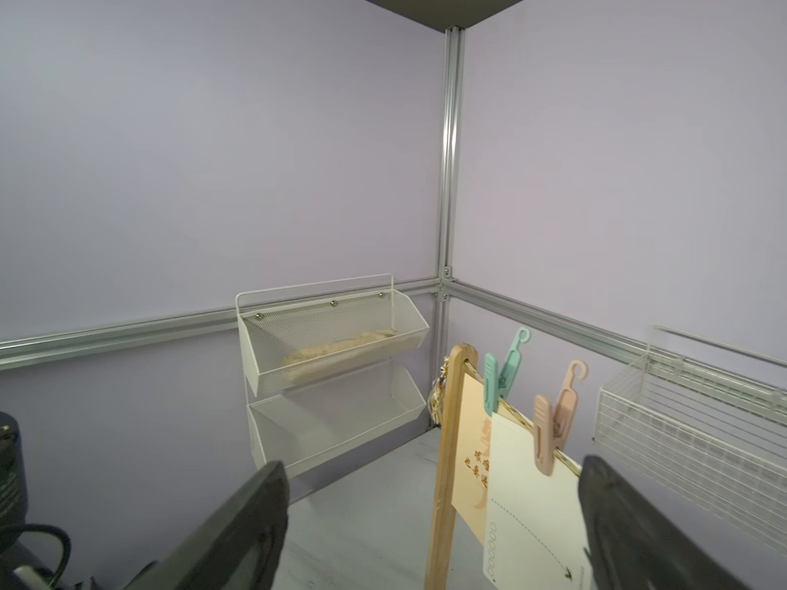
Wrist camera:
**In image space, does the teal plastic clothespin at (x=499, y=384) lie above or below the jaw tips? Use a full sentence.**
In the camera image, the teal plastic clothespin at (x=499, y=384) is above the jaw tips.

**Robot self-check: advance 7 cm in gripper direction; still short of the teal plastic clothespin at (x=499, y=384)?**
Yes

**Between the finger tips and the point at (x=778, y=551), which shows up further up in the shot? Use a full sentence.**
In the shot, the finger tips appear further up.

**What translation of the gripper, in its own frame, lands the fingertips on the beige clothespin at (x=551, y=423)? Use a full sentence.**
The gripper should go 8.2 cm to the right, 9.1 cm down and 10.3 cm forward.

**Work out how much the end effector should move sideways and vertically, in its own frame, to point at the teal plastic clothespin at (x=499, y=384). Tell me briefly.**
Move 5.9 cm to the right and 11.1 cm down.

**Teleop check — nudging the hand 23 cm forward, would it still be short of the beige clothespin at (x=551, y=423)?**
No

